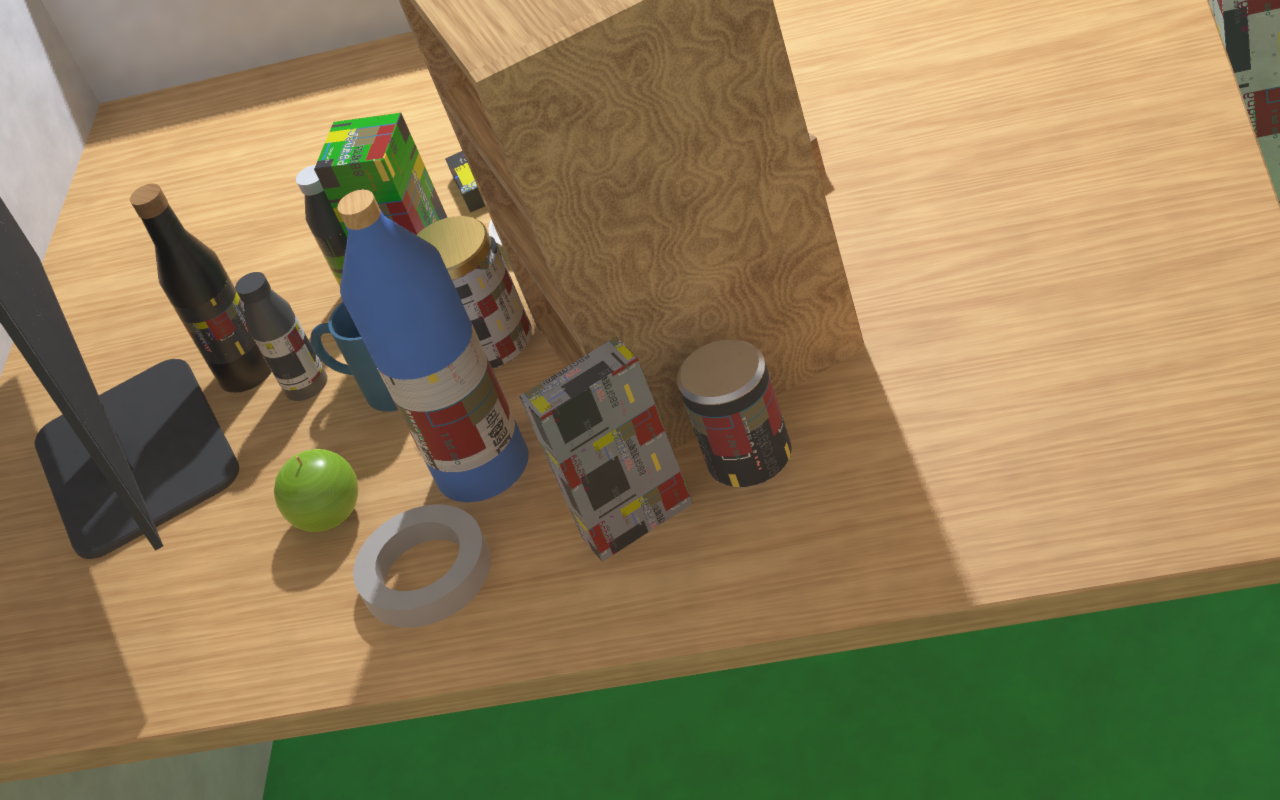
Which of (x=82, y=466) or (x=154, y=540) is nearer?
(x=154, y=540)

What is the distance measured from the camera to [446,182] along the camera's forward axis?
2066mm

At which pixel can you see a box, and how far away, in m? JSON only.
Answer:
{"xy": [607, 448], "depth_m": 1.553}

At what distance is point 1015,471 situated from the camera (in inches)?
61.63

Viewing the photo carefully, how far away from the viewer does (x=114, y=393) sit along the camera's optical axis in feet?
6.388

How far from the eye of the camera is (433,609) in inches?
63.42

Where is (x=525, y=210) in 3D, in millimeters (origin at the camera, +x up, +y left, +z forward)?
(147, 89, 1500)

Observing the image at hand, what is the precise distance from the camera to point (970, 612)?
1485 millimetres

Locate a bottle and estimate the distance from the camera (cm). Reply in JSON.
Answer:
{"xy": [280, 338], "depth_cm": 182.1}

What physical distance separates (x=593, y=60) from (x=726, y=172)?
165 mm

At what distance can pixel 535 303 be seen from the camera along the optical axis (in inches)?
71.85

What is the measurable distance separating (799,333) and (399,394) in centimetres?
34.6

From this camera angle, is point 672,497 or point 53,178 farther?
point 53,178

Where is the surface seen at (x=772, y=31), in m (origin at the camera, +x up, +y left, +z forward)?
(0.281, -0.101, 1.480)

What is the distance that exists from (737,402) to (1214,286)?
0.432 meters

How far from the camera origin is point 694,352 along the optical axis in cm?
160.4

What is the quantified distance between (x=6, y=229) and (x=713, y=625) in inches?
30.77

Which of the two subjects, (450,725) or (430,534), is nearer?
(430,534)

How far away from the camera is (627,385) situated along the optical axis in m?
1.529
